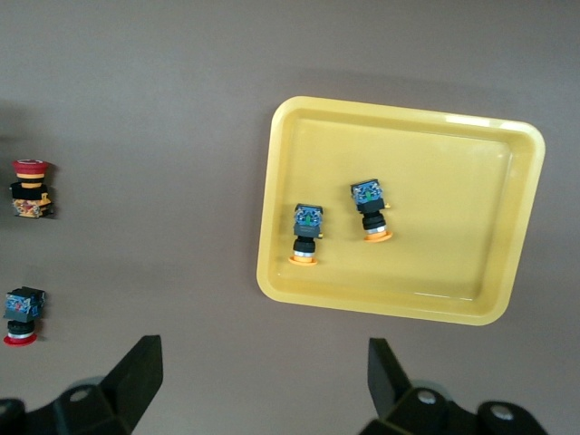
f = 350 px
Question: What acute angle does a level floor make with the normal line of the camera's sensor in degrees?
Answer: 79

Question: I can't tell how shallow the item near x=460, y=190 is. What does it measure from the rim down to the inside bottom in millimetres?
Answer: 25

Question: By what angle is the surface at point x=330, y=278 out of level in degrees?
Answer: 1

